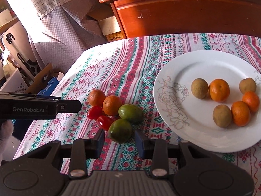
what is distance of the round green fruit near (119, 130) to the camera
16.6 centimetres.
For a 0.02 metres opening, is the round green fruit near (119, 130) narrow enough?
No.
